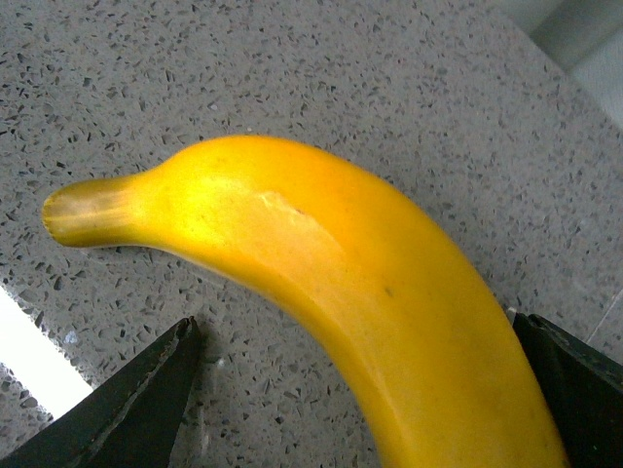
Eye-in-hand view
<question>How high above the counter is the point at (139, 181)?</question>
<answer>approx. 1.9 cm</answer>
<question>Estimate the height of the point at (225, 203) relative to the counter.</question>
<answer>approx. 3.1 cm</answer>
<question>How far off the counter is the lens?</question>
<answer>approx. 11.1 cm</answer>
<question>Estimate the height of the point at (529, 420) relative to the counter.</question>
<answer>approx. 3.8 cm</answer>
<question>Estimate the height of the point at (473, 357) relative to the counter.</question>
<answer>approx. 3.9 cm</answer>
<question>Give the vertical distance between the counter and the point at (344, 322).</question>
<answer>approx. 3.5 cm</answer>
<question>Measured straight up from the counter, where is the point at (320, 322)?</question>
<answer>approx. 3.2 cm</answer>
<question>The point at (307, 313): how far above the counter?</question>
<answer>approx. 3.1 cm</answer>
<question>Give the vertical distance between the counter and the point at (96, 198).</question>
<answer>approx. 1.7 cm</answer>
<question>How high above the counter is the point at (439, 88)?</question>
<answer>approx. 0.0 cm</answer>
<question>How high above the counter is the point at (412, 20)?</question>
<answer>approx. 0.0 cm</answer>
